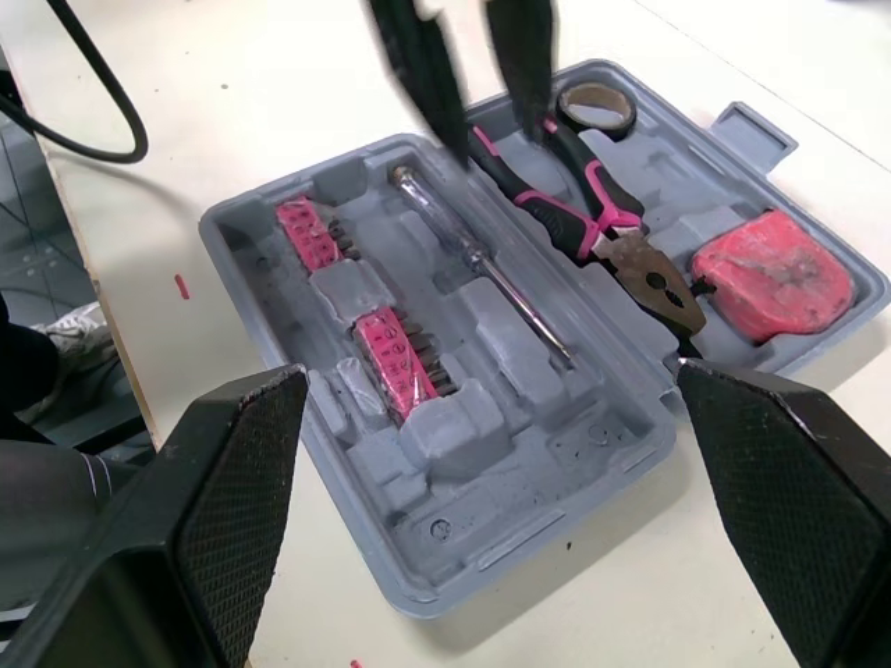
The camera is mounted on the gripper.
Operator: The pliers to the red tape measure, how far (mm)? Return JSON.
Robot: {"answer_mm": 77}
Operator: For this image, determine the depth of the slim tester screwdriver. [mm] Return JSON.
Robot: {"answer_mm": 261}
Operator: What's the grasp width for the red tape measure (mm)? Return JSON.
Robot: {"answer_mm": 58}
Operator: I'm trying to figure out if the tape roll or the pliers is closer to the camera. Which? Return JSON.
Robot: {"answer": "pliers"}
